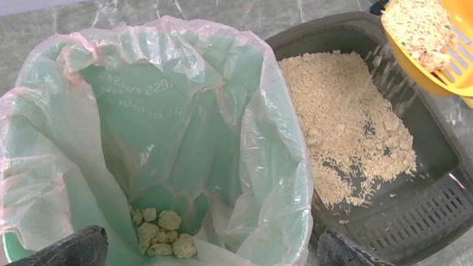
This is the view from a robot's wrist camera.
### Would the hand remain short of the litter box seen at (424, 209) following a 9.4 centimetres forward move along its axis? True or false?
true

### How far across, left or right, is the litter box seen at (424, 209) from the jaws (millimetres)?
right 261

